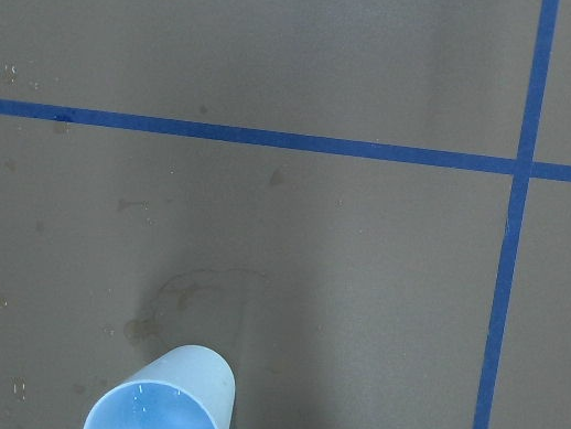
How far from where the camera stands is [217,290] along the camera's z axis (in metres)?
0.346

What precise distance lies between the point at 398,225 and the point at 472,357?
0.330 ft

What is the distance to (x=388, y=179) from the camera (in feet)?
1.068

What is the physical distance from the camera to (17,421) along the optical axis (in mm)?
373

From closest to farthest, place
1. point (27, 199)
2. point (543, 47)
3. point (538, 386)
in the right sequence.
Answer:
point (543, 47) → point (538, 386) → point (27, 199)

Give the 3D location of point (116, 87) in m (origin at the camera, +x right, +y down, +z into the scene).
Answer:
(-0.112, -0.084, 0.338)

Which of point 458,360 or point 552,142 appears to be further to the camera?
point 458,360

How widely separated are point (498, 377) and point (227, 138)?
238mm

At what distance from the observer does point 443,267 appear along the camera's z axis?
1.076ft

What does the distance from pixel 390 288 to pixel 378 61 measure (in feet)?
0.481

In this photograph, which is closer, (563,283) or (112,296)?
(563,283)

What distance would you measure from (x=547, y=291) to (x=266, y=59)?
0.234 meters

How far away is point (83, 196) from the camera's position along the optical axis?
1.145ft

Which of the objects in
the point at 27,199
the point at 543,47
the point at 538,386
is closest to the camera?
the point at 543,47

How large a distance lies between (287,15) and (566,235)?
225mm

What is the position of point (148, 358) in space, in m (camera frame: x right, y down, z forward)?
(-0.095, 0.100, 0.357)

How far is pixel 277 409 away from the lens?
0.351 m

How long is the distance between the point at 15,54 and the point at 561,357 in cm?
41.2

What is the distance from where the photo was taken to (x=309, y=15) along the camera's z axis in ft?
1.048

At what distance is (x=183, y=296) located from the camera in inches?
13.73

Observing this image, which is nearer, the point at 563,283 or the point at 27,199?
the point at 563,283

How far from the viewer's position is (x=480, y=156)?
12.51 inches

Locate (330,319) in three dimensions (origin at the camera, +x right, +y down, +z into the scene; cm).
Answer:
(3.0, 7.0, 34.0)
